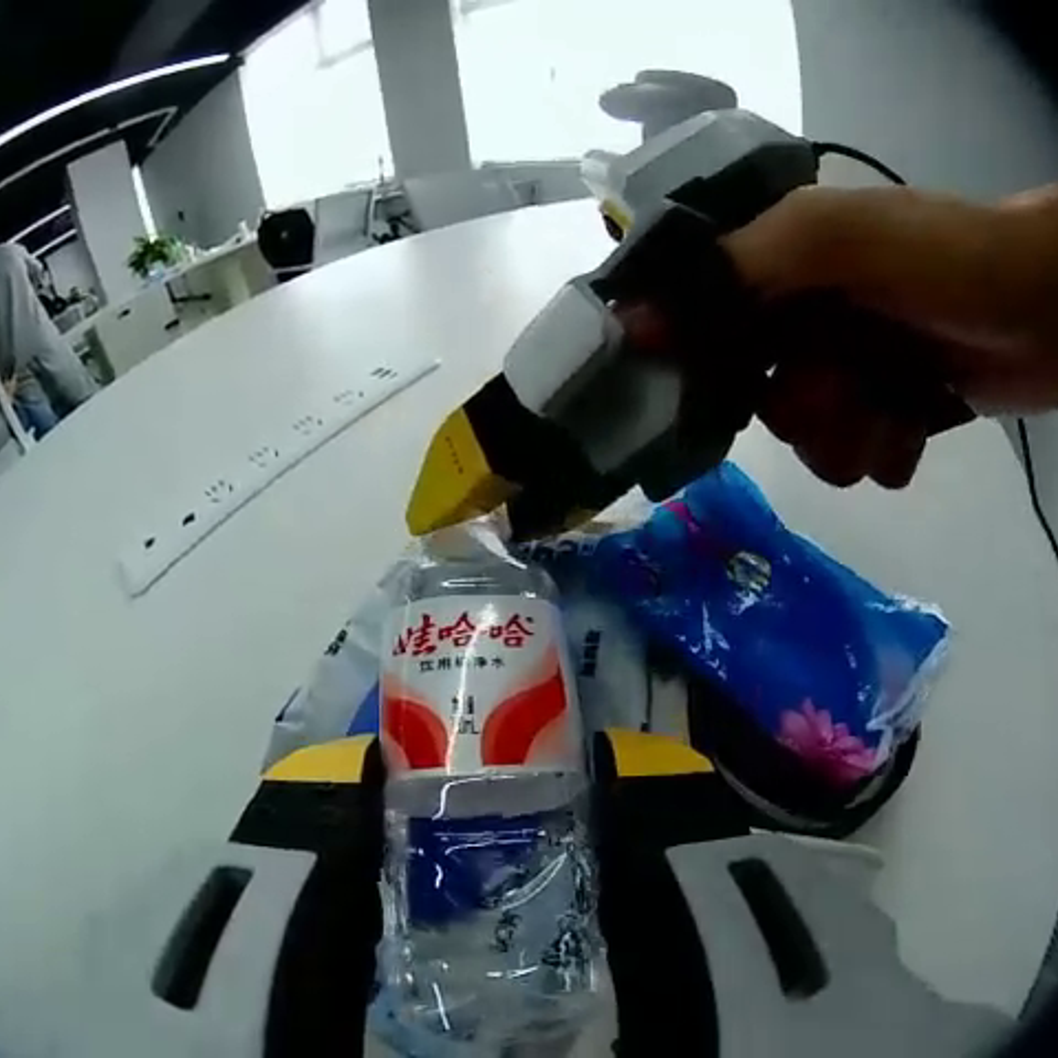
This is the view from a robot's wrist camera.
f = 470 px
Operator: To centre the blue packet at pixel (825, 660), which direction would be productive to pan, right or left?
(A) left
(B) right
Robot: B
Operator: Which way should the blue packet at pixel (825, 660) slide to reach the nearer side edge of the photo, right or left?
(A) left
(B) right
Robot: B
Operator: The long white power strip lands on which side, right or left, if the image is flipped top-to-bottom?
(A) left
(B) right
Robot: A
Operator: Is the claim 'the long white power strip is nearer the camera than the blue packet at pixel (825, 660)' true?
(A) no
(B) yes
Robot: A
